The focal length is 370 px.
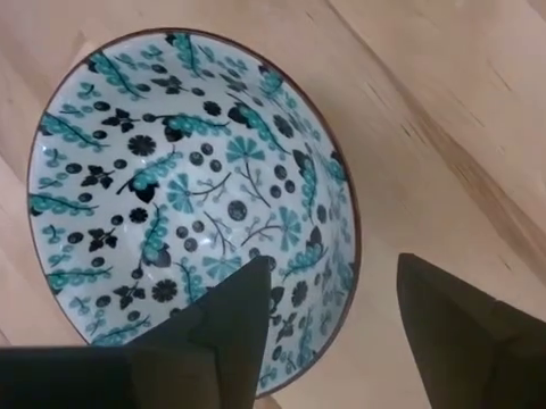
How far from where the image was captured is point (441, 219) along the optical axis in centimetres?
13.4

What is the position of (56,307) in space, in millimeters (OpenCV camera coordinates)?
(-127, 61, 226)

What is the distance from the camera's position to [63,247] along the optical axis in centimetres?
14.4

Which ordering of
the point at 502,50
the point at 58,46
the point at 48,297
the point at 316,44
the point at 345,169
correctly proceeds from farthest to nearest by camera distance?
the point at 48,297 > the point at 58,46 > the point at 316,44 > the point at 502,50 > the point at 345,169

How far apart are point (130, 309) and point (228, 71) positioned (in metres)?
0.100

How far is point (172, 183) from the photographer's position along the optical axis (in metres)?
0.162

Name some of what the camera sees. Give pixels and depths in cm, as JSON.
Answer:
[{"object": "teal bowl", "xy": [187, 186], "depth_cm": 16.2}]

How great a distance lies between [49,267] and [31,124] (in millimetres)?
108

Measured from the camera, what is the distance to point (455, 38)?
12.4 cm

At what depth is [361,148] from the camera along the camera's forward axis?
142 mm

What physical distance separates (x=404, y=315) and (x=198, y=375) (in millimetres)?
65

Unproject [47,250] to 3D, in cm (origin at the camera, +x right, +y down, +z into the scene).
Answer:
(-8.2, 1.7, 14.1)

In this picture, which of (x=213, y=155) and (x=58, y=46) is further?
(x=58, y=46)

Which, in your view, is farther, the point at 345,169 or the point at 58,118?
the point at 58,118

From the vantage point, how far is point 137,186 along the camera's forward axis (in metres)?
0.160

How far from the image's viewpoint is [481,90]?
0.123 meters

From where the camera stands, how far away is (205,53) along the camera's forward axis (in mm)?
107
